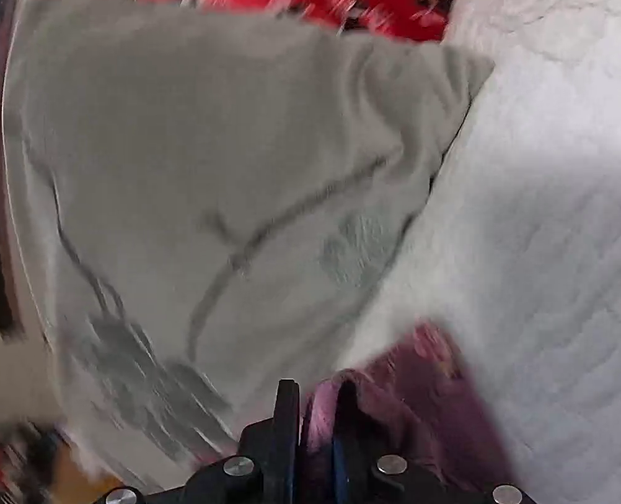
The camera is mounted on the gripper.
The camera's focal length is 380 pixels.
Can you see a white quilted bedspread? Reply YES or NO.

YES

